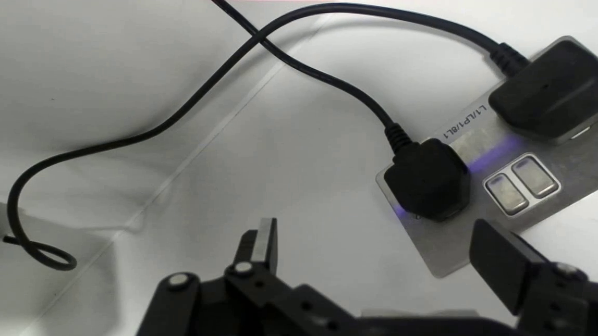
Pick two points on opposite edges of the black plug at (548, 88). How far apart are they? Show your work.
Physical size: about 4.6 cm
Endpoints: (530, 63), (580, 132)
Size in pixels = sqrt((580 - 530)^2 + (132 - 63)^2) = 85 px
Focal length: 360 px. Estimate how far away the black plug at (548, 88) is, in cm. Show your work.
Depth = focal length * physical size / size in pixels = 360 * 4.6 / 85 = 19.5 cm
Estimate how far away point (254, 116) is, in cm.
37.0
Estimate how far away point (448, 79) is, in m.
0.252
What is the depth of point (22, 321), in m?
0.590
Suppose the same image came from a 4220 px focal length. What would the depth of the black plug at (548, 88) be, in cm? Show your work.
Depth = focal length * physical size / size in pixels = 4220 * 4.6 / 85 = 228.4 cm
